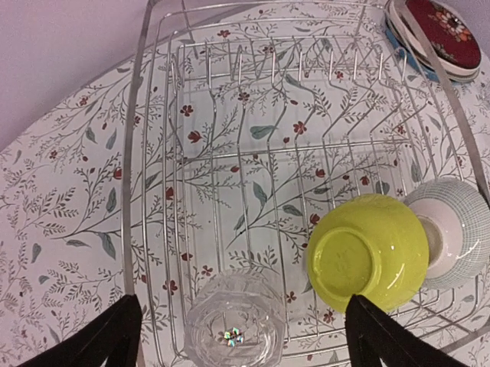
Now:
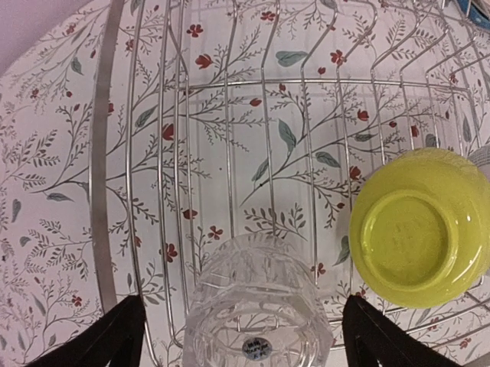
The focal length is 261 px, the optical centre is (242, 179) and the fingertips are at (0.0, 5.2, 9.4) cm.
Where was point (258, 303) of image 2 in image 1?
[233, 303]
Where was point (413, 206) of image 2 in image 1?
[348, 239]
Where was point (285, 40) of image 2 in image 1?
[257, 116]
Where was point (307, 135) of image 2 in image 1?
[275, 193]
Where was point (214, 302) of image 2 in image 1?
[204, 304]
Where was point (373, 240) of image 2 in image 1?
[321, 266]
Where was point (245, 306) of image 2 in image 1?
[225, 307]
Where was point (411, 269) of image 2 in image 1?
[350, 284]
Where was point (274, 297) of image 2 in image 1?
[243, 298]
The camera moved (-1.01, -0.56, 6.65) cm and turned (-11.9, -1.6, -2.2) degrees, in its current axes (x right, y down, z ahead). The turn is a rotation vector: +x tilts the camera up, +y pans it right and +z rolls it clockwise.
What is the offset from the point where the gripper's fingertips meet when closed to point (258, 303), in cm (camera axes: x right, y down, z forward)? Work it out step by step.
Same point in image 1: (233, 303)
Lens distortion: large, but it mostly cancels out here
Without the rotation = (233, 303) rotated by (11.9, 1.6, 2.2) degrees = (237, 241)
Disparity in y = 241 - 303 = -62 px
Pixels from centre = 241 - 179 = 62 px
Depth = (focal length × move down - pixels from centre × move ahead) / disparity = (261 × (-0.56) - 62 × 6.65) / (-62) = (-146.16 - 412.3) / (-62) = -558.46 / (-62) = 9.0 cm
Right of the camera ≈ 0.6 cm
Down from the camera ≈ 4.6 cm
From the fingertips = (right, down, depth) - fingertips = (0.6, 4.6, 9.0) - (0.0, 5.2, 9.4) = (0.6, -0.6, -0.4) cm
Would the fingertips close on that exact spot? yes
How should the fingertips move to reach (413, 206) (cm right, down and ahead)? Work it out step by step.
Same point in image 1: (348, 239)
Lens distortion: too large to triangulate
Estimated depth ≈ 12.1 cm
Right of the camera ≈ 9.3 cm
Down from the camera ≈ 1.5 cm
From the fingertips = (right, down, depth) - fingertips = (9.3, 1.5, 12.1) - (0.0, 5.2, 9.4) = (9.3, -3.7, 2.7) cm
Would the fingertips close on that exact spot? no
